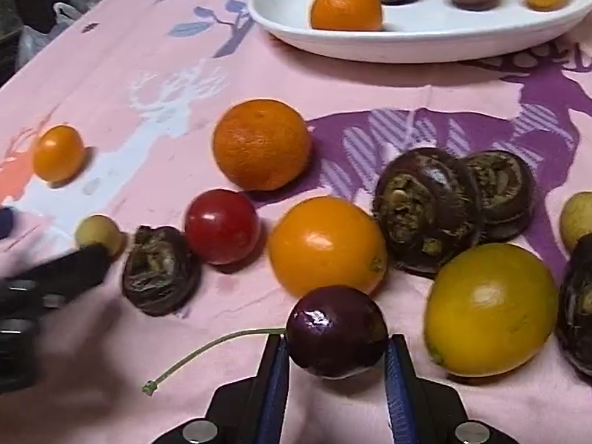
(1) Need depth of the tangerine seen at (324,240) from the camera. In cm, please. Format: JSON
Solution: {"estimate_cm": 13.8}
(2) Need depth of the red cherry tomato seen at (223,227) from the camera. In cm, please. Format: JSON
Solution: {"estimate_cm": 16.4}
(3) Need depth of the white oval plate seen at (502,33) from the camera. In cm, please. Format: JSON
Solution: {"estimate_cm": 19.5}
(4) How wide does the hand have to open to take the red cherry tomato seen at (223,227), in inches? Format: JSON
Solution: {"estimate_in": 1.2}
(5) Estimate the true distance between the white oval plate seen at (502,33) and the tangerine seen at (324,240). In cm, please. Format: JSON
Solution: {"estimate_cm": 14.5}
